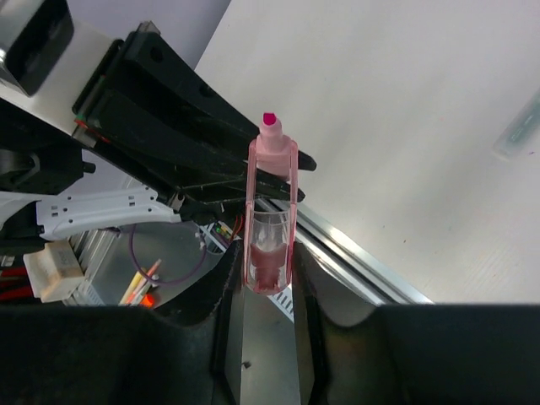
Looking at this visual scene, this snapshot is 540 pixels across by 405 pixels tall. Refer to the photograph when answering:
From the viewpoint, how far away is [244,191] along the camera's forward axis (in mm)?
211

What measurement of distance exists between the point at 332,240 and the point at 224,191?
354 mm

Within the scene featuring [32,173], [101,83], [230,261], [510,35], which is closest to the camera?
[230,261]

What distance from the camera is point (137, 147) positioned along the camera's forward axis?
176 millimetres

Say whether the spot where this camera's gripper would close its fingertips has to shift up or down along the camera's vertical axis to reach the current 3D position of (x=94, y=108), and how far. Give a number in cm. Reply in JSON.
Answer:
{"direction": "up", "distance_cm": 6.9}

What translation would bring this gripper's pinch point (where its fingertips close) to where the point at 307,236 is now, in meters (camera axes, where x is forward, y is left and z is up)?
(0.415, -0.060, -0.033)

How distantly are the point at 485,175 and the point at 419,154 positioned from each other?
8.9 centimetres

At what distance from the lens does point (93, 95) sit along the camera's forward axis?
168 millimetres

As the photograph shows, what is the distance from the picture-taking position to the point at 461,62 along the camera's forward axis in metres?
0.465

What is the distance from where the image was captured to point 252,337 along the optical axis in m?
0.603

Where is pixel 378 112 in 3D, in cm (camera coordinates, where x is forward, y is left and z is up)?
(51.9, -16.6, 14.7)

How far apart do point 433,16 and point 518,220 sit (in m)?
0.320

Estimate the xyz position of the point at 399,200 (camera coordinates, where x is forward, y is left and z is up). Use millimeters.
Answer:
(491, -188, 9)

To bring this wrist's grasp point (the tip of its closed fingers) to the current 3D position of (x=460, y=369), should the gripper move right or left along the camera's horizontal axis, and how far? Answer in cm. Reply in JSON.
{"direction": "right", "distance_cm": 2.0}

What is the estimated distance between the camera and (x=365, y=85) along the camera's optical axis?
1.747ft

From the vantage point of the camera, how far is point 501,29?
445 mm

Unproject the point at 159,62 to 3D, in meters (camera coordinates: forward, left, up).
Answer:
(0.179, 0.062, 0.079)

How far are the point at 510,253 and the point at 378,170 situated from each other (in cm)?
20.5

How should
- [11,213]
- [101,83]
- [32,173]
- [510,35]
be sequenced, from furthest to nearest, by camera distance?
[510,35] > [11,213] > [32,173] > [101,83]

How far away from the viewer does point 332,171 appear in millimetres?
549

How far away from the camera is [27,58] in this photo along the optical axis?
0.452 feet

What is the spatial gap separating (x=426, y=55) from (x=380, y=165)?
177mm

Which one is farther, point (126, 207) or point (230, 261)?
point (126, 207)

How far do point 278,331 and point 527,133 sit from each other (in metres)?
0.473

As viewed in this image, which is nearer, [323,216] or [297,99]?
[323,216]

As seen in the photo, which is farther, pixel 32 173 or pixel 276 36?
pixel 276 36

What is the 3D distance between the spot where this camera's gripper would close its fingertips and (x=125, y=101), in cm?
10.7
